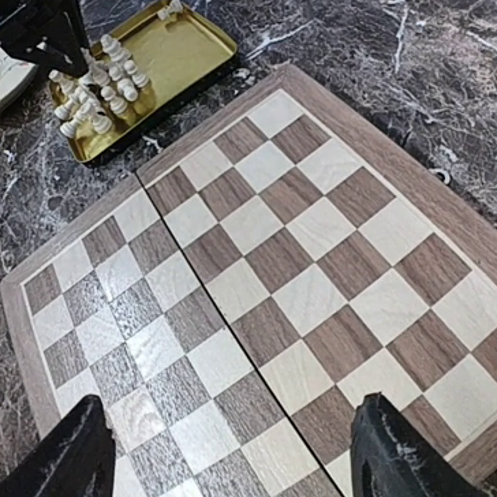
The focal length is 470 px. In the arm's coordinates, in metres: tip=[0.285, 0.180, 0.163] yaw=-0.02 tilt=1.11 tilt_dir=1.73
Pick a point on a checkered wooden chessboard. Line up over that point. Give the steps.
Checkered wooden chessboard: at (357, 283)
Going straight down, the gripper lands at: (327, 449)
Gap right in the image: about 0.023 m
Gap up in the image: about 0.083 m
Image right, in the arm's axes = (cos(yaw), sin(yaw)) = (cos(-0.02), sin(-0.02)) = (1.000, -0.020)
Image up, in the arm's axes = (-sin(yaw), cos(yaw)) = (0.020, 1.000)
Move = gap right * image right + gap up * image up = 0.023 * (1.000, -0.020) + 0.083 * (0.020, 1.000) = (0.025, 0.083) m
Goal = tip + move = (0.285, 0.180) + (0.025, 0.083) = (0.310, 0.263) m
Distance to move = sqrt(0.025^2 + 0.083^2) = 0.087 m
Lined up already (within 0.02 m)? 0.087 >= 0.02, so no
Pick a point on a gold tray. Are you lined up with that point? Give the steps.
Gold tray: at (180, 51)
Going straight down, the gripper lands at: (327, 449)
Gap right in the image: about -0.106 m
Gap up in the image: about 0.357 m
Image right, in the arm's axes = (cos(yaw), sin(yaw)) = (cos(-0.02), sin(-0.02)) = (1.000, -0.020)
Image up, in the arm's axes = (-sin(yaw), cos(yaw)) = (0.020, 1.000)
Move = gap right * image right + gap up * image up = -0.106 * (1.000, -0.020) + 0.357 * (0.020, 1.000) = (-0.099, 0.359) m
Goal = tip + move = (0.285, 0.180) + (-0.099, 0.359) = (0.186, 0.539) m
Distance to move = sqrt((-0.099)^2 + 0.359^2) = 0.372 m
Lined up (within 0.02 m)? 0.372 >= 0.02, so no
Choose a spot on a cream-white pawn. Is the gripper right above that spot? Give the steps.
Cream-white pawn: at (131, 68)
Going straight down, the gripper lands at: (327, 449)
Gap right in the image: about -0.146 m
Gap up in the image: about 0.326 m
Image right, in the arm's axes = (cos(yaw), sin(yaw)) = (cos(-0.02), sin(-0.02)) = (1.000, -0.020)
Image up, in the arm's axes = (-sin(yaw), cos(yaw)) = (0.020, 1.000)
Move = gap right * image right + gap up * image up = -0.146 * (1.000, -0.020) + 0.326 * (0.020, 1.000) = (-0.139, 0.329) m
Goal = tip + move = (0.285, 0.180) + (-0.139, 0.329) = (0.146, 0.509) m
Distance to move = sqrt((-0.139)^2 + 0.329^2) = 0.357 m
Lined up (within 0.02 m)? 0.357 >= 0.02, so no
